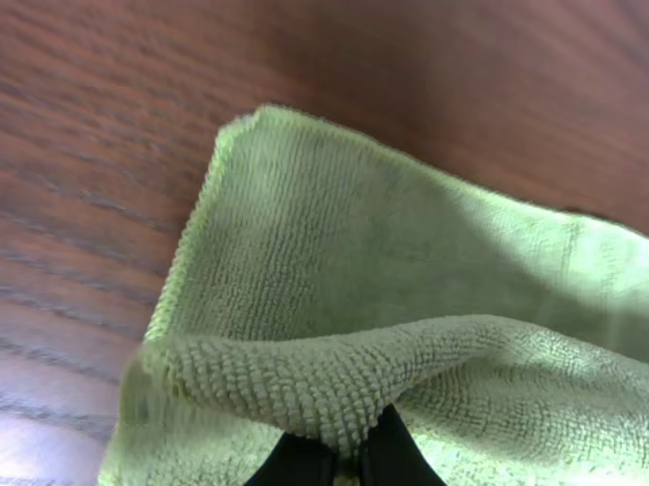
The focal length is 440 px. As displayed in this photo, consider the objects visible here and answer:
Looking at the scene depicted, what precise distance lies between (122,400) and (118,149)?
72 mm

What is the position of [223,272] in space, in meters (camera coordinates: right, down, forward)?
(-0.030, 0.009, 0.135)

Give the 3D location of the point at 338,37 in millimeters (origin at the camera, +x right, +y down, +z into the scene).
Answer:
(5, -73, 155)

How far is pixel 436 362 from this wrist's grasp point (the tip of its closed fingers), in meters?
0.03

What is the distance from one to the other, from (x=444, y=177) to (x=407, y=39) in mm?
54

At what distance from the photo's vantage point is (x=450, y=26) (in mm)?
170

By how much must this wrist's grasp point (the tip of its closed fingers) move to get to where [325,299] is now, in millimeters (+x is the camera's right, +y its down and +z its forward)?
(-3, -15, 51)

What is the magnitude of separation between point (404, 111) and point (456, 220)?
0.04 m

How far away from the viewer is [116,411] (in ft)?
0.42

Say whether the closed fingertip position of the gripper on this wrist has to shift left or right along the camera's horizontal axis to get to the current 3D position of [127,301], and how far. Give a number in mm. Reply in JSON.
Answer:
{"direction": "left", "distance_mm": 61}

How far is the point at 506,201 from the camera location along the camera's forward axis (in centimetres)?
17.3

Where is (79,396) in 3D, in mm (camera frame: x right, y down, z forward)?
(-69, 44, 126)

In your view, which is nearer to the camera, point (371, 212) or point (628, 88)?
point (371, 212)

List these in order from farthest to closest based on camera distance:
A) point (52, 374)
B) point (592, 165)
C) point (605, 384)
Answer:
point (592, 165)
point (605, 384)
point (52, 374)

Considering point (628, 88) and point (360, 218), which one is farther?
point (628, 88)

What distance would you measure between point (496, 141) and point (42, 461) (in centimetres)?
18.7

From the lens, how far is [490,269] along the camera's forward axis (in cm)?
16.9

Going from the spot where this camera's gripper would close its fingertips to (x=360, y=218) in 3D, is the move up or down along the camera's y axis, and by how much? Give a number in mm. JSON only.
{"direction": "up", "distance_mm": 43}

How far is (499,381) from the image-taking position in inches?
5.25

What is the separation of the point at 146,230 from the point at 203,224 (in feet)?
0.05

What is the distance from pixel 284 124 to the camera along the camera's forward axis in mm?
147

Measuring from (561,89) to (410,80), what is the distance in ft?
0.25

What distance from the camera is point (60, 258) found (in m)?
0.13

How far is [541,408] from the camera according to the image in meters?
0.13

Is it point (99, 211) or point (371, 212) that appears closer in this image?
point (99, 211)

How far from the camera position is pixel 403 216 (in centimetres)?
15.9

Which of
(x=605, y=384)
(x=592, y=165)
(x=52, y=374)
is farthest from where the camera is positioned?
(x=592, y=165)
